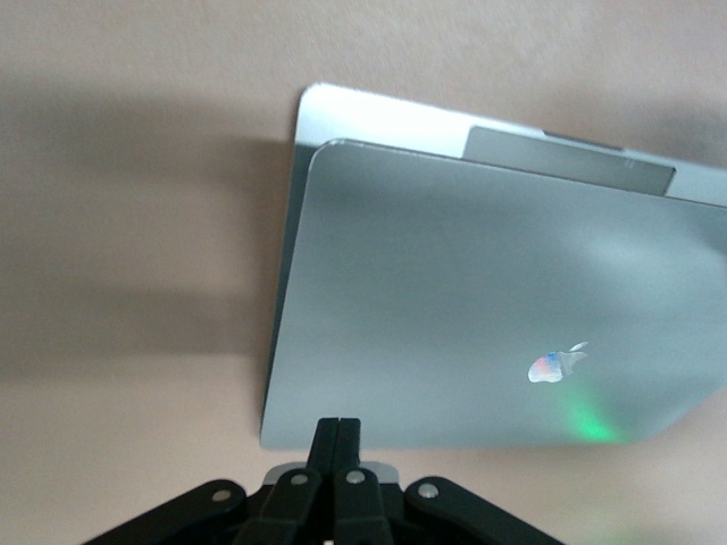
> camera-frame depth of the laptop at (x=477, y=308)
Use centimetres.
26.0 cm or so.
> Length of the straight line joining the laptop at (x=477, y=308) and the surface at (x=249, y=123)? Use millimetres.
160 mm
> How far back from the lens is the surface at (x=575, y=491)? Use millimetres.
I'd estimate 378 mm.
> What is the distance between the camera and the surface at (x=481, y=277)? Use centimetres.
25.0 cm or so.
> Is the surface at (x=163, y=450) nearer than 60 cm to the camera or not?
yep
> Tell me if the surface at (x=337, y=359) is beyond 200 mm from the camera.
yep
